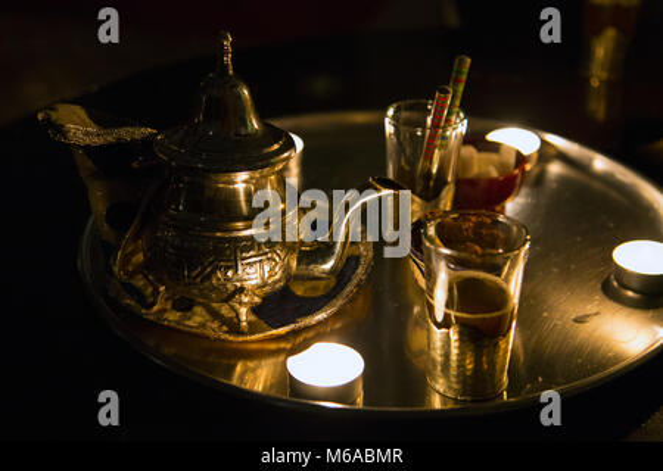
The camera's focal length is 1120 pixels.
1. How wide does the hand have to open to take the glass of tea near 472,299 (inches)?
roughly 1.8 in
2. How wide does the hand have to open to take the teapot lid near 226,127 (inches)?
roughly 2.7 in
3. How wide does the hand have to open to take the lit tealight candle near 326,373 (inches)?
roughly 1.5 in
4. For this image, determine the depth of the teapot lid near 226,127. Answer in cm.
The camera is 56.9 cm from the teapot lid near 226,127.
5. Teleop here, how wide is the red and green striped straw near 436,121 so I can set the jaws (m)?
Maybe 0.007 m.
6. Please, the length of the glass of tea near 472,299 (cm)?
9.3 cm, roughly.
